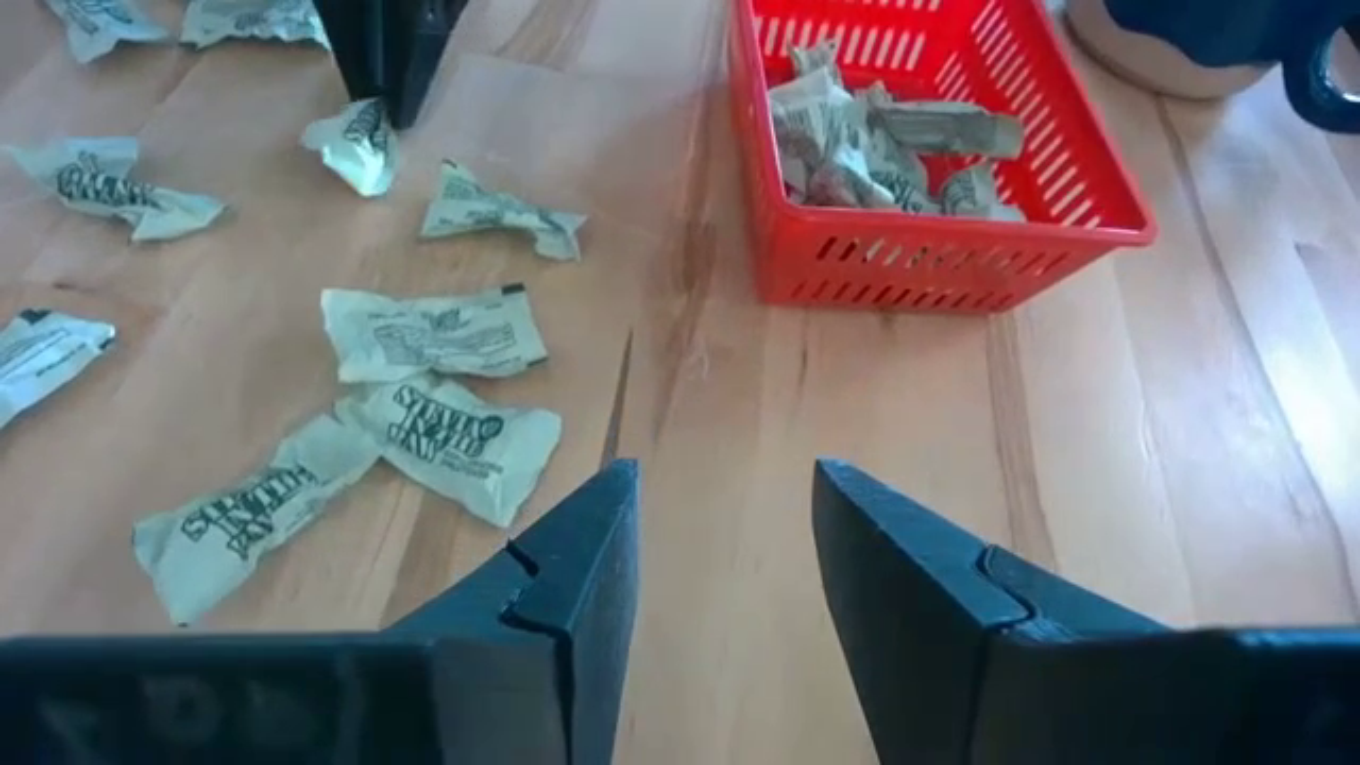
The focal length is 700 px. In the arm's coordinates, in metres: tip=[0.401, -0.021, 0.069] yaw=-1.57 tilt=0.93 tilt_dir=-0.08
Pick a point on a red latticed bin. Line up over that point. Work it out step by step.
Red latticed bin: pixel (946, 49)
Spot straight below the gripper: (684, 620)
Offset right in the picture ≈ 0.109 m
Offset up in the picture ≈ 0.227 m
Picture right, in the arm's axes = (cos(yaw), sin(yaw)) = (cos(-1.57), sin(-1.57)) = (0.001, -1.000)
Picture up, in the arm's axes = (-sin(yaw), cos(yaw)) = (1.000, 0.001)
Move = offset right · picture right + offset up · picture up = 0.109 · (0.001, -1.000) + 0.227 · (1.000, 0.001) = (0.227, -0.109) m
New position = tip + move = (0.401, -0.021) + (0.227, -0.109) = (0.628, -0.130) m
Length of the move = √(0.227² + (-0.109)²) = 0.252 m
Lined up already (within 0.02 m)? 0.252 ≥ 0.02, so no
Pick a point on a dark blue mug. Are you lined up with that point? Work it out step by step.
Dark blue mug: pixel (1229, 32)
Spot straight below the gripper: (684, 620)
Offset right in the picture ≈ 0.233 m
Offset up in the picture ≈ 0.241 m
Picture right, in the arm's axes = (cos(yaw), sin(yaw)) = (cos(-1.57), sin(-1.57)) = (0.001, -1.000)
Picture up, in the arm's axes = (-sin(yaw), cos(yaw)) = (1.000, 0.001)
Move = offset right · picture right + offset up · picture up = 0.233 · (0.001, -1.000) + 0.241 · (1.000, 0.001) = (0.241, -0.233) m
New position = tip + move = (0.401, -0.021) + (0.241, -0.233) = (0.642, -0.254) m
Length of the move = √(0.241² + (-0.233)²) = 0.335 m
Lined up (within 0.02 m)? 0.335 ≥ 0.02, so no
